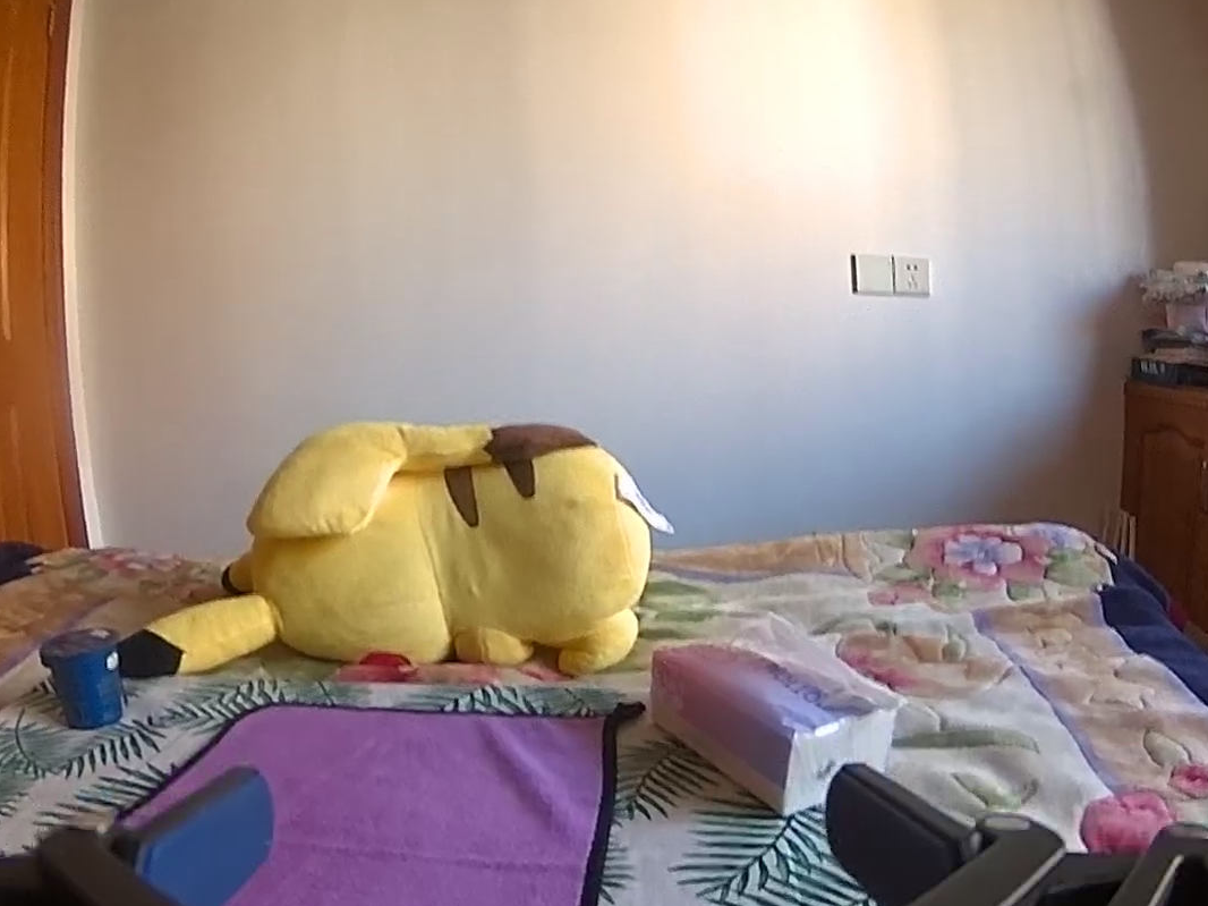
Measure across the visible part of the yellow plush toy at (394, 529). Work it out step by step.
Physical size ≈ 21.3 cm
Edge pixels: (394, 424), (394, 652)
Apparent size = 652 − 424 = 228 px
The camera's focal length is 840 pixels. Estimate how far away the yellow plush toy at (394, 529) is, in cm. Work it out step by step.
Distance = focal length × physical size / apparent size = 840 × 21.3 / 228 = 78.5 cm
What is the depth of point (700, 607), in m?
0.868
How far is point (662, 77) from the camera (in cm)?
152.7
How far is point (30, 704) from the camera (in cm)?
60.2
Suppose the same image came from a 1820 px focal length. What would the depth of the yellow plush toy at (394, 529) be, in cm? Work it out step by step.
Distance = focal length × physical size / apparent size = 1820 × 21.3 / 228 = 170.0 cm
